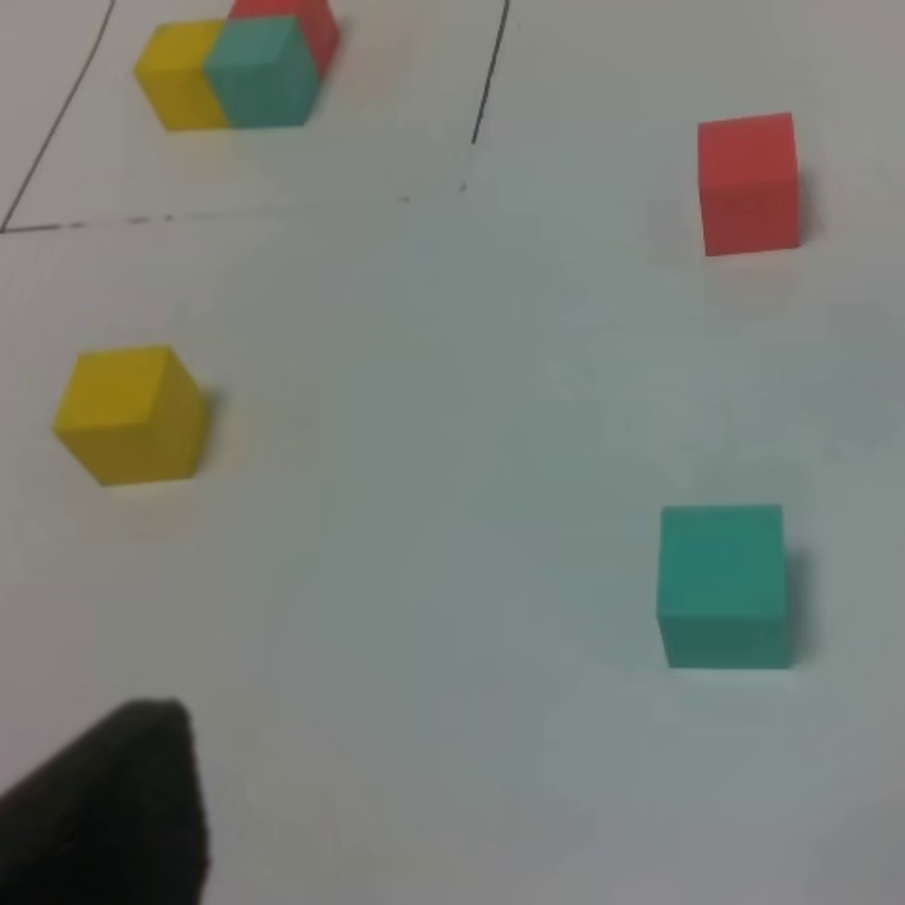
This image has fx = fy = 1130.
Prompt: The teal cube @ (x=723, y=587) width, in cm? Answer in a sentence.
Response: The teal cube @ (x=723, y=587) is roughly 4.0cm across.

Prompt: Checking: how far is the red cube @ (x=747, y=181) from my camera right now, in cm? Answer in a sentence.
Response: Along the camera's viewing axis, the red cube @ (x=747, y=181) is 46.5cm out.

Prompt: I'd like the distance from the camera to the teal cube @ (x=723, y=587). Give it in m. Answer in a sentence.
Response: From where the picture was taken, the teal cube @ (x=723, y=587) is about 0.363m away.

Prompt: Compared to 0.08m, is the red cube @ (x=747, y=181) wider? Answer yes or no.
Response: no

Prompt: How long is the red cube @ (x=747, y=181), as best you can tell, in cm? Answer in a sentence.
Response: The estimate for the length of the red cube @ (x=747, y=181) is 5.6cm.

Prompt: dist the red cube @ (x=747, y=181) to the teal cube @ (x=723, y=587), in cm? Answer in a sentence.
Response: The red cube @ (x=747, y=181) and the teal cube @ (x=723, y=587) are 18.7cm apart.

